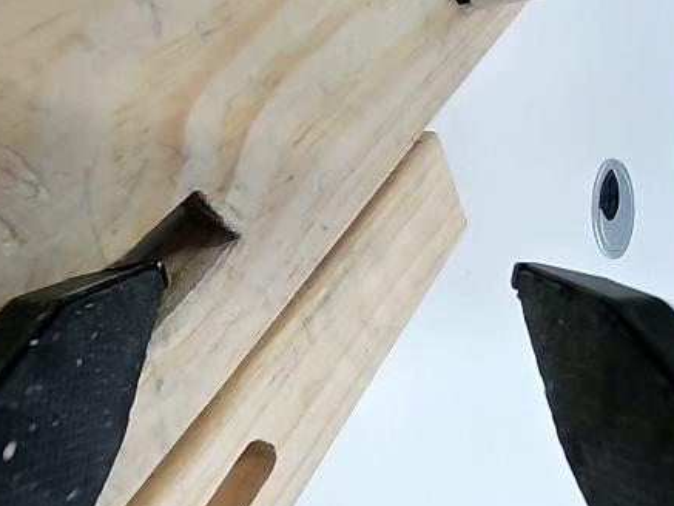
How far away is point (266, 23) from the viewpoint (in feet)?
0.38

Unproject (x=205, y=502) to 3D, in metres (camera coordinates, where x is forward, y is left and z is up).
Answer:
(0.111, 0.031, -0.058)

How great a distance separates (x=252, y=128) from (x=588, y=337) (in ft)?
0.28

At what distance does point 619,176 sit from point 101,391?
34.4cm

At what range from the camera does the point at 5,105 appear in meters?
0.08

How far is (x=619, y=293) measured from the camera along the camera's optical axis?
0.230 feet

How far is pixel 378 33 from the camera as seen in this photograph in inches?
5.45

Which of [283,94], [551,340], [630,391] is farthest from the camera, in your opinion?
[283,94]

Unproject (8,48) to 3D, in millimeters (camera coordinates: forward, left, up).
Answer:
(84, 58, 36)

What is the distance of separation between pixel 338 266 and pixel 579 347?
71 mm

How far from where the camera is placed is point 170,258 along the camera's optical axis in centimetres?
10.9

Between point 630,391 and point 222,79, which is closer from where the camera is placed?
point 630,391

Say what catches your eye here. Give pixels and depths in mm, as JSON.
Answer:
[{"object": "board", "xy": [87, 33], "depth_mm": 91}, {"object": "loose slotted leg", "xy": [301, 372], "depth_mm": 127}]

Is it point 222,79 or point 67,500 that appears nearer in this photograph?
point 67,500

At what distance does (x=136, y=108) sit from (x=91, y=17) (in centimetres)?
1.8

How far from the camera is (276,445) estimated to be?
12.1cm

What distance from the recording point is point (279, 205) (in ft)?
0.39

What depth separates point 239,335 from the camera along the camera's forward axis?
4.46 inches
